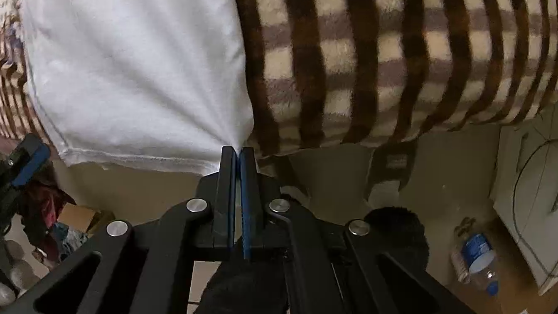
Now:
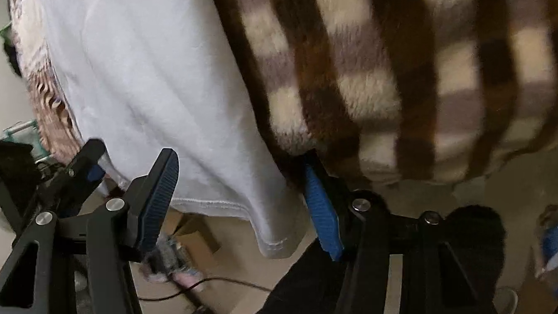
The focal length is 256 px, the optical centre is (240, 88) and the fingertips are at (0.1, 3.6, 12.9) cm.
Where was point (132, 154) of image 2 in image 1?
[96, 108]
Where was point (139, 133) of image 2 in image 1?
[114, 84]
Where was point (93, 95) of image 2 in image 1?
[66, 47]
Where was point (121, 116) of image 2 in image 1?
[96, 66]
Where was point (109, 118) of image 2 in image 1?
[79, 70]
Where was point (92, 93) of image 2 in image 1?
[66, 45]
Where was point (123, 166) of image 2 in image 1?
[79, 122]
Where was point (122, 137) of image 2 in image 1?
[90, 90]
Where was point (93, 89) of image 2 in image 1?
[69, 41]
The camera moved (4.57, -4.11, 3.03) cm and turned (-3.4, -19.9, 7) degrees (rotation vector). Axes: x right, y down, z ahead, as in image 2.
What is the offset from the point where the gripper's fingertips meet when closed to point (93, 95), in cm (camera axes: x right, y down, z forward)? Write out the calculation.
Match in image 1: (66, 47)
Lens distortion: significant, but it mostly cancels in the depth
Corrected for the turn = (66, 47) rotated by (3.4, 19.9, -7) degrees = (170, 52)
Parallax in x = 170 - 93 = 77 px
Pixels from centre = 170 - 240 = -70 px
Depth = (focal length · move right - pixels from centre · move ahead) / parallax = (256 · 4.57 - (-70) · 3.03) / 77 = (1169.92 - (-212.1)) / 77 = 1382.02 / 77 = 17.9 cm
Right of the camera ≈ -11.8 cm
Down from the camera ≈ 0.6 cm
Offset = (right, down, depth) - fingertips = (-11.8, 0.6, 17.9) - (0.1, 3.6, 12.9) = (-11.9, -3.0, 5.0) cm
Between the fingers? no
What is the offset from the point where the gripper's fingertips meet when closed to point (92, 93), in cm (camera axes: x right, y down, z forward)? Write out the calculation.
Match in image 1: (66, 45)
Lens distortion: significant, but it mostly cancels in the depth
Corrected for the turn = (66, 45) rotated by (3.4, 19.9, -7) degrees = (170, 50)
Parallax in x = 170 - 92 = 78 px
Pixels from centre = 170 - 240 = -70 px
Depth = (focal length · move right - pixels from centre · move ahead) / parallax = (256 · 4.57 - (-70) · 3.03) / 78 = (1169.92 - (-212.1)) / 78 = 1382.02 / 78 = 17.7 cm
Right of the camera ≈ -11.7 cm
Down from the camera ≈ 0.4 cm
Offset = (right, down, depth) - fingertips = (-11.7, 0.4, 17.7) - (0.1, 3.6, 12.9) = (-11.8, -3.2, 4.8) cm
Between the fingers? no
